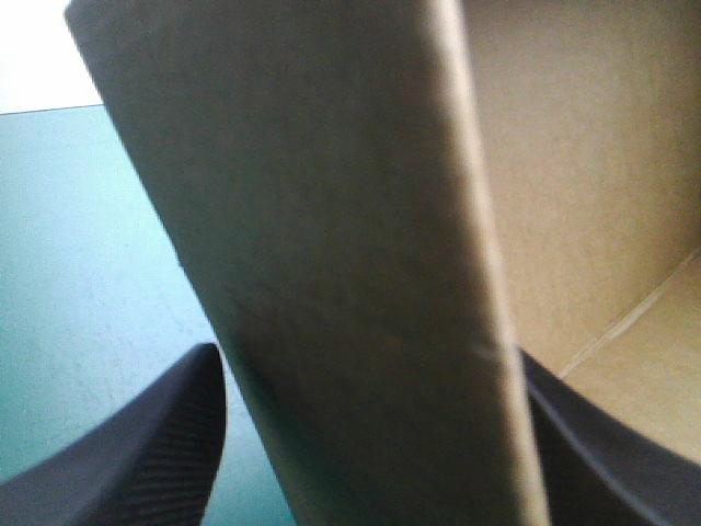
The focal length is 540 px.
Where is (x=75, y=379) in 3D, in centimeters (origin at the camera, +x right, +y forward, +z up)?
(-19.4, 39.1, -10.4)

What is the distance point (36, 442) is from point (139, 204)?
0.211 m

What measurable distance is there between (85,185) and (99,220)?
4.1 cm

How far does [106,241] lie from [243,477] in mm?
226

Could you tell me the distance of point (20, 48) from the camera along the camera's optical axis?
1.815ft

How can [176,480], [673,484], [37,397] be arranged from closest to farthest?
[673,484] → [176,480] → [37,397]

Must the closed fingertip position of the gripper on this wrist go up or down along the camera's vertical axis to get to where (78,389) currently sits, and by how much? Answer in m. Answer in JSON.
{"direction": "down", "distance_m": 0.078}

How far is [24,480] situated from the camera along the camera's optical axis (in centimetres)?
6.9

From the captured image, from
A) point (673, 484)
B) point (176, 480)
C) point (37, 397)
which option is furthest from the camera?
point (37, 397)

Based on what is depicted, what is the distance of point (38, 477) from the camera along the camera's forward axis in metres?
0.069

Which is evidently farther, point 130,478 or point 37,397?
point 37,397

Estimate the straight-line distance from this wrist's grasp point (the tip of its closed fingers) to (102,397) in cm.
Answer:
33.2

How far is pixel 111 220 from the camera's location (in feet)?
1.559

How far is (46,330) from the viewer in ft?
1.333

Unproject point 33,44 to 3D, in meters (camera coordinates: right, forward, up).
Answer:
(-0.321, 0.562, 0.196)

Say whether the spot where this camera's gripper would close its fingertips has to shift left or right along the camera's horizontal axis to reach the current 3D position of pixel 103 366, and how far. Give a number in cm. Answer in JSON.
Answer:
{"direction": "left", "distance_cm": 18.0}

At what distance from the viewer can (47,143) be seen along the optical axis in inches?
19.88

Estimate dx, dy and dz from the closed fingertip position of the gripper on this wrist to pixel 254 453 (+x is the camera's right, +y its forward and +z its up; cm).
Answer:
(-6.7, 26.8, -12.4)

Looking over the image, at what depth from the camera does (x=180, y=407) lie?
0.091m

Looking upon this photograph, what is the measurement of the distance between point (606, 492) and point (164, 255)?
44.6 centimetres

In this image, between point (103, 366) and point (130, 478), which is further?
point (103, 366)

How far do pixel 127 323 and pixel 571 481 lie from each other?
406 mm

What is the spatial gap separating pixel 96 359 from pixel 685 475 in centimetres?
40.9

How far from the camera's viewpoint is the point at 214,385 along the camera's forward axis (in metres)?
0.109

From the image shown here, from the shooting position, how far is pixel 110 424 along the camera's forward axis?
0.083m

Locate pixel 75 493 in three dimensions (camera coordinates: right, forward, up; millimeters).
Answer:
(-32, 65, -31)

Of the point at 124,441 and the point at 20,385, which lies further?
the point at 20,385
